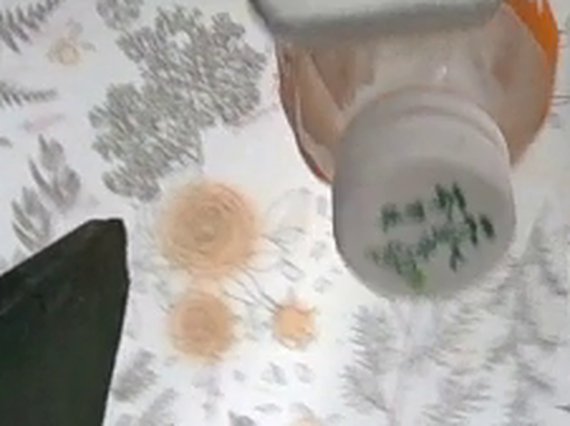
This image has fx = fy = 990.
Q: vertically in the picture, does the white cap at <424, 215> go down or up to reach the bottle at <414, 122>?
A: up
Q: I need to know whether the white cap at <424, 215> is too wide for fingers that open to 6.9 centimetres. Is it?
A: no
